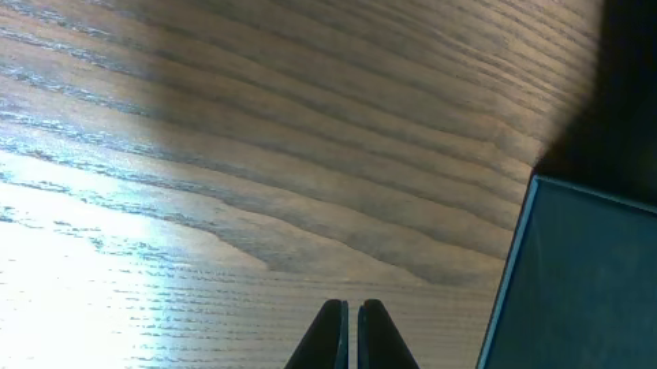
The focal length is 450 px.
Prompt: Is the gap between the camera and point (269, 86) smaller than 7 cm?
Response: No.

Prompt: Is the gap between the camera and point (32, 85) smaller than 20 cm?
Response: Yes.

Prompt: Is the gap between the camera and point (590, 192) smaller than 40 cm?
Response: Yes.

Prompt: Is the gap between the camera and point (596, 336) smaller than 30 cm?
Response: Yes.

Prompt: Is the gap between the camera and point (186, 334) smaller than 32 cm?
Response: Yes.

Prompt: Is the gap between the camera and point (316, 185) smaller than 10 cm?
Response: No.

